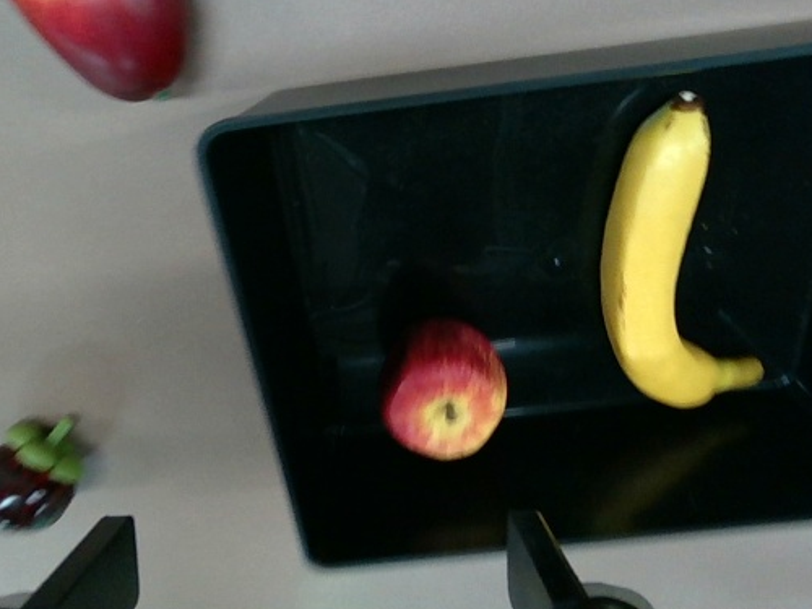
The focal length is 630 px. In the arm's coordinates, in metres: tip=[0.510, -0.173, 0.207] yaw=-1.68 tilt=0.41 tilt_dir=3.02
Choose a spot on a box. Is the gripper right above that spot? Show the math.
Box: at (387, 202)
Going straight down, the gripper lands at: (346, 222)
Gap right in the picture ~ 0.023 m
Gap up in the picture ~ 0.012 m
Picture right, in the arm's axes = (cos(yaw), sin(yaw)) = (cos(-1.68), sin(-1.68)) = (-0.109, -0.994)
Picture up, in the arm's axes = (-sin(yaw), cos(yaw)) = (0.994, -0.109)
Move = gap right * picture right + gap up * picture up = 0.023 * (-0.109, -0.994) + 0.012 * (0.994, -0.109) = (0.009, -0.024) m
Goal = tip + move = (0.510, -0.173) + (0.009, -0.024) = (0.519, -0.197) m
Distance to move = sqrt(0.009**2 + (-0.024)**2) = 0.026 m
Lined up (within 0.02 m)? 0.026 >= 0.02, so no
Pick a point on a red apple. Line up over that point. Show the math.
Red apple: at (445, 387)
Going straight down, the gripper lands at: (346, 222)
Gap right in the picture ~ 0.050 m
Gap up in the picture ~ -0.066 m
Picture right, in the arm's axes = (cos(yaw), sin(yaw)) = (cos(-1.68), sin(-1.68)) = (-0.109, -0.994)
Picture up, in the arm's axes = (-sin(yaw), cos(yaw)) = (0.994, -0.109)
Move = gap right * picture right + gap up * picture up = 0.050 * (-0.109, -0.994) + (-0.066) * (0.994, -0.109) = (-0.071, -0.043) m
Goal = tip + move = (0.510, -0.173) + (-0.071, -0.043) = (0.439, -0.216) m
Distance to move = sqrt((-0.071)**2 + (-0.043)**2) = 0.083 m
Lined up before the move (within 0.02 m)? 0.083 >= 0.02, so no
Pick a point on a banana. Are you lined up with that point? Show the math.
Banana: at (673, 371)
Going straight down, the gripper lands at: (346, 222)
Gap right in the picture ~ 0.182 m
Gap up in the picture ~ -0.080 m
Picture right, in the arm's axes = (cos(yaw), sin(yaw)) = (cos(-1.68), sin(-1.68)) = (-0.109, -0.994)
Picture up, in the arm's axes = (-sin(yaw), cos(yaw)) = (0.994, -0.109)
Move = gap right * picture right + gap up * picture up = 0.182 * (-0.109, -0.994) + (-0.080) * (0.994, -0.109) = (-0.099, -0.172) m
Goal = tip + move = (0.510, -0.173) + (-0.099, -0.172) = (0.411, -0.345) m
Distance to move = sqrt((-0.099)**2 + (-0.172)**2) = 0.198 m
Lined up (within 0.02 m)? 0.198 >= 0.02, so no
